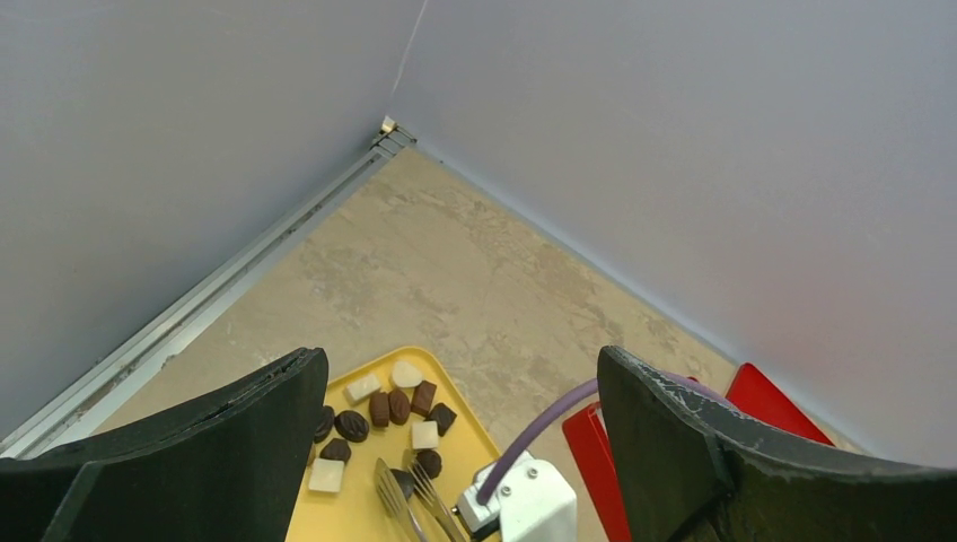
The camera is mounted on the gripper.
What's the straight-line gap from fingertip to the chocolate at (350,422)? roughly 35.9cm
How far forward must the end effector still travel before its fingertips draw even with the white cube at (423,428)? roughly 13.6cm
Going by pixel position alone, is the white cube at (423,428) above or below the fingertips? below
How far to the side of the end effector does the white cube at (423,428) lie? left: 5.5cm
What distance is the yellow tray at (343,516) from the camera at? roughly 42.9cm
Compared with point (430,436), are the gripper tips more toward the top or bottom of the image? top
